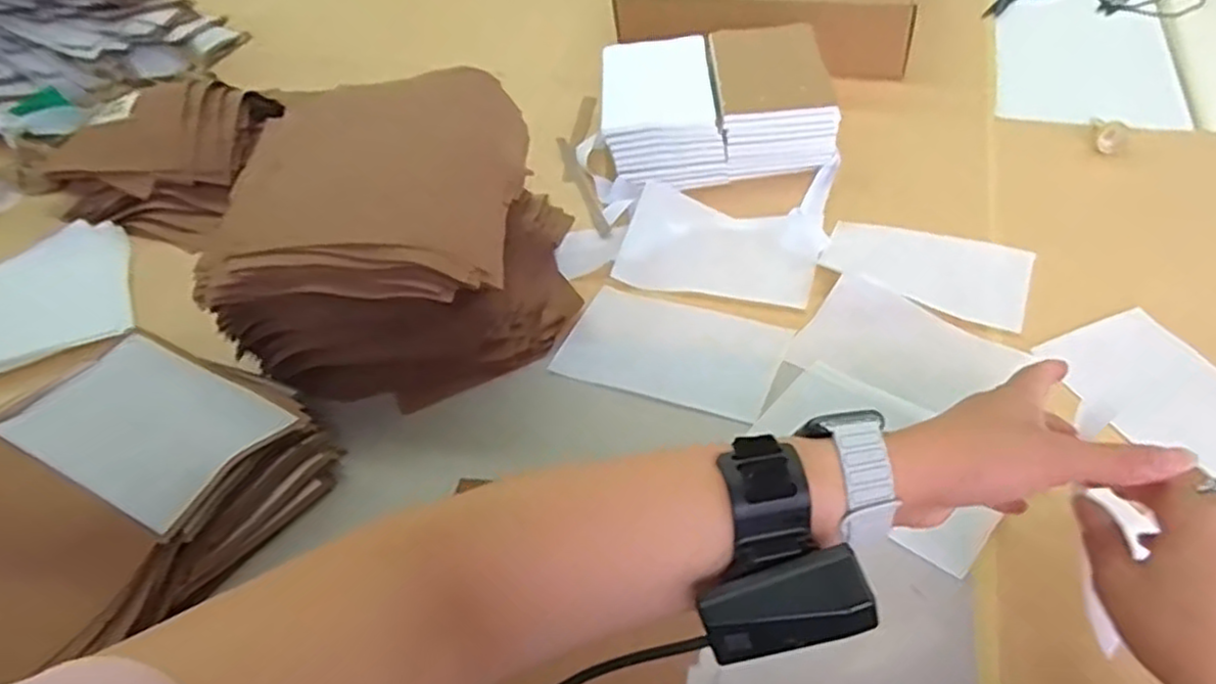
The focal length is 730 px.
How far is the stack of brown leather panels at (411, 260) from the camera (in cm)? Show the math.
Endpoints: (194, 296), (582, 299)
True span ~ 32.5 cm
Span in pixels = sqrt((582 - 194)**2 + (299 - 296)**2) = 388 px
Depth = focal length * true span / span in pixels = 730 * 32.5 / 388 = 61.1 cm
